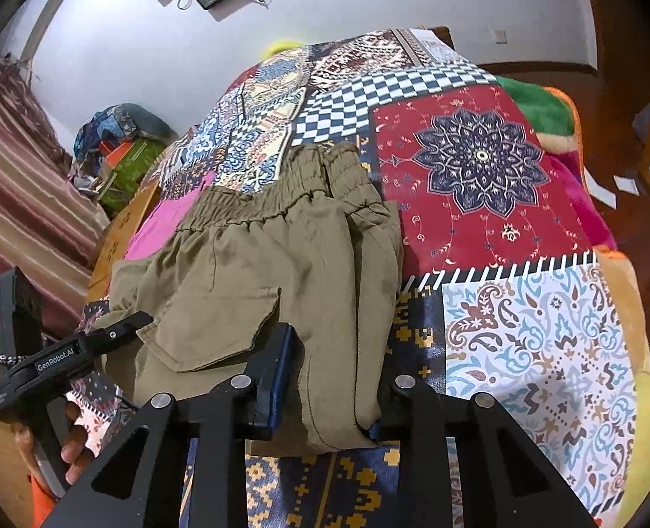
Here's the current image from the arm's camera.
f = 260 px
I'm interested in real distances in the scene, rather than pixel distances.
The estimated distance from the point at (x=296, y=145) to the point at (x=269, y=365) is two hundred thirty-seven millimetres.
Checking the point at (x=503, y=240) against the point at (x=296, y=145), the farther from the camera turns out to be the point at (x=296, y=145).
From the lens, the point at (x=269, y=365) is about eighty-three millimetres away.
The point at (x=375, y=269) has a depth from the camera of one hundred twenty-seven millimetres.
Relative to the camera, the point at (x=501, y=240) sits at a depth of one hundred forty-nine millimetres.
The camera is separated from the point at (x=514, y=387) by ninety-seven millimetres.
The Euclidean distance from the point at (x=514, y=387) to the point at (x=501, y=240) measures ninety-seven millimetres.
